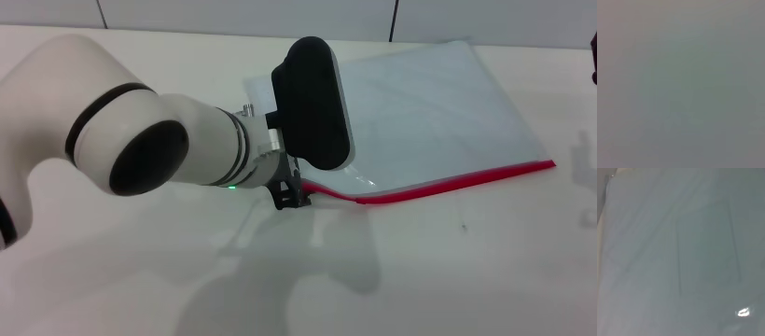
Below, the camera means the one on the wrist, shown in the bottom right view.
(1) How far from point (x=625, y=304) is the bag located at (x=691, y=262)? Use centimetres. No need to be exact.
Solution: about 9 centimeters
(2) At what distance from the camera does point (x=672, y=328) appear? Use centimetres. No need to be exact.
Solution: about 26 centimeters
(3) Give me the range from the camera to the bag located at (x=691, y=262). Use centimetres. No need to be exact.
Solution: about 27 centimeters
(4) Quick one: point (x=718, y=320) nearer the lens than point (x=659, y=220)?
Solution: yes
(5) Please verify whether the lens is less than 50 centimeters from point (x=620, y=207).
Solution: yes
(6) Point (x=625, y=304) is less than 47 centimeters from camera, true?
Solution: yes
